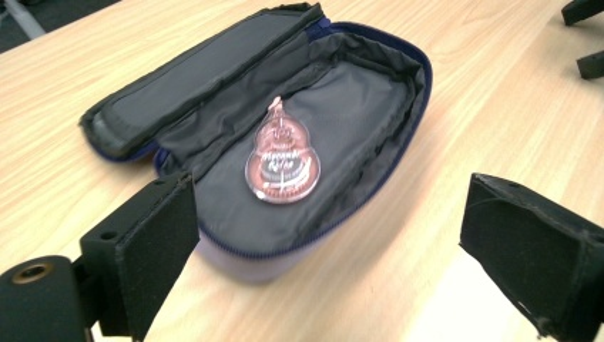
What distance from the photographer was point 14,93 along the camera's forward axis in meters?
0.289

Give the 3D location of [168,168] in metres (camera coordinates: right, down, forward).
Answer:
(-0.094, -0.002, 0.218)

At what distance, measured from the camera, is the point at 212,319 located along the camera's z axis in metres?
0.181

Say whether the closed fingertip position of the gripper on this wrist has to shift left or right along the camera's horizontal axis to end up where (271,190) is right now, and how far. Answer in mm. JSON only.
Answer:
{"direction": "left", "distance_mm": 31}

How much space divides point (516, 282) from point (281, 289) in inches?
5.46

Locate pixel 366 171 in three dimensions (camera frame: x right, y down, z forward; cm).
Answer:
(4.6, 0.0, 22.0)

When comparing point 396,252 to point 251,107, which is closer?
point 396,252

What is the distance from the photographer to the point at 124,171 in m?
0.239

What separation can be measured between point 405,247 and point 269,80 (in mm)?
170

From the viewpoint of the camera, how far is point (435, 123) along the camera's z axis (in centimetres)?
26.2

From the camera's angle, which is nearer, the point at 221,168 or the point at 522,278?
the point at 522,278

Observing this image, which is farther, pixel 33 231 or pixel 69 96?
pixel 69 96

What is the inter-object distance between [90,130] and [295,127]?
159 mm

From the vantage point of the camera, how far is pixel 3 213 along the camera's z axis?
220 mm

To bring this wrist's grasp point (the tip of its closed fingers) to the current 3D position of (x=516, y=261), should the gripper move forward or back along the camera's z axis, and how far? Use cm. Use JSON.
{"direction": "back", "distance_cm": 3.7}

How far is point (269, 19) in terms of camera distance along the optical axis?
287mm

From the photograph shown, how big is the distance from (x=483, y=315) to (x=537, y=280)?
137mm

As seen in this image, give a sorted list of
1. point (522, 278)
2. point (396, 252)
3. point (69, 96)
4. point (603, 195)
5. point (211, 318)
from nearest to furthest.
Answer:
1. point (522, 278)
2. point (211, 318)
3. point (396, 252)
4. point (603, 195)
5. point (69, 96)

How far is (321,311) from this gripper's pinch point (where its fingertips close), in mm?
103

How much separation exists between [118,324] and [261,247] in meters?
0.132

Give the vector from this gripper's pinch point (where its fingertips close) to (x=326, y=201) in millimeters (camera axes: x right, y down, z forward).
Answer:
(7, 13, 96)

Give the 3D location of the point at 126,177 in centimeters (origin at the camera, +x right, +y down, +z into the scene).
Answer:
(-13.5, 0.5, 23.6)

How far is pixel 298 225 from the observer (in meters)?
0.202

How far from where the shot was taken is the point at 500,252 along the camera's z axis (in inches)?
3.21

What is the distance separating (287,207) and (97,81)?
23.5 cm

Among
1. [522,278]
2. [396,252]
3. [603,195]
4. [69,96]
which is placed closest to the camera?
[522,278]

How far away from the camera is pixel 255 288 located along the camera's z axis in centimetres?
19.0
